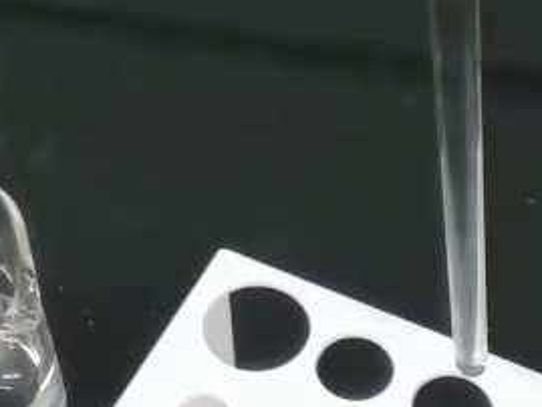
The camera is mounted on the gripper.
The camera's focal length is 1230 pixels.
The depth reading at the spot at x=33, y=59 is 56.0 centimeters.
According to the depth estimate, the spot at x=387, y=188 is 50.6 centimeters from the camera.
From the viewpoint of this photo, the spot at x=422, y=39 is 56.3 centimeters away.
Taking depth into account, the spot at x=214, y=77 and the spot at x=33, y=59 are 8.5 centimeters apart.
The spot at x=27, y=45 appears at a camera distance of 56.6 centimeters.
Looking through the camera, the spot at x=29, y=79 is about 55.1 centimeters away.
